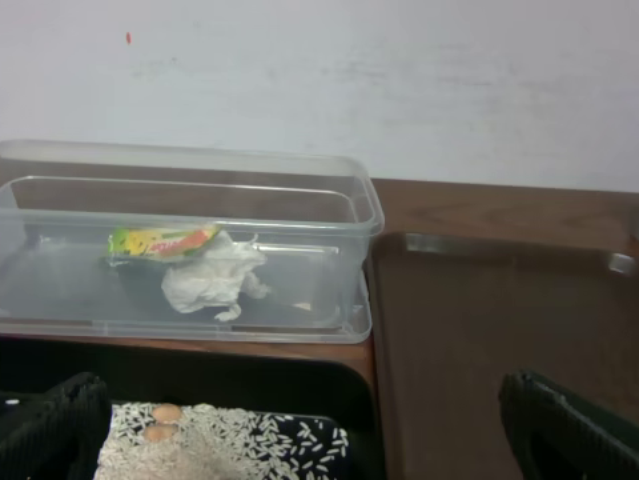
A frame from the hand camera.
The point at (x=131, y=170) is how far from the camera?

The point at (x=131, y=170) sits 0.393 m from the camera.

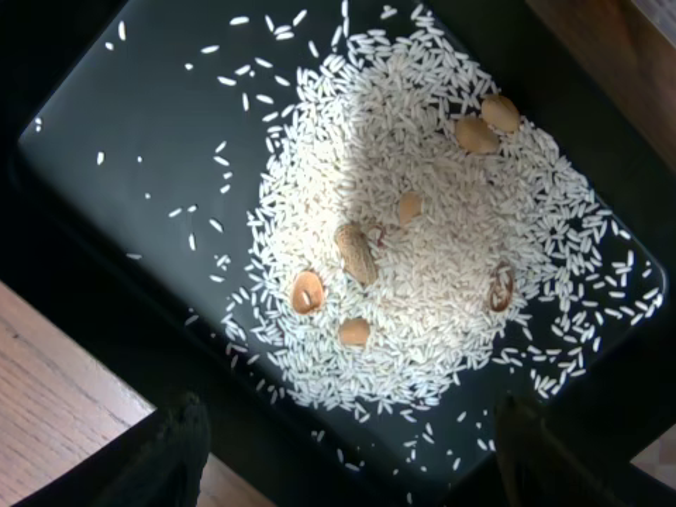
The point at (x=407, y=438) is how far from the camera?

The point at (x=407, y=438) sits 0.214 m from the camera.

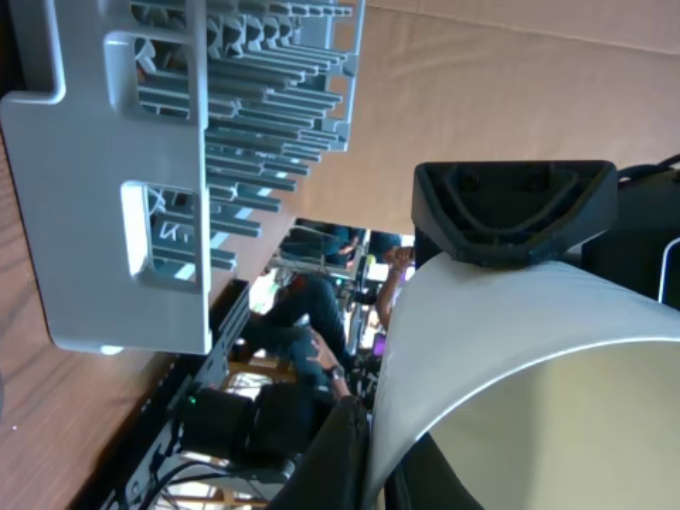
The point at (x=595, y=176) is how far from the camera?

The point at (x=595, y=176) sits 0.121 m from the camera.

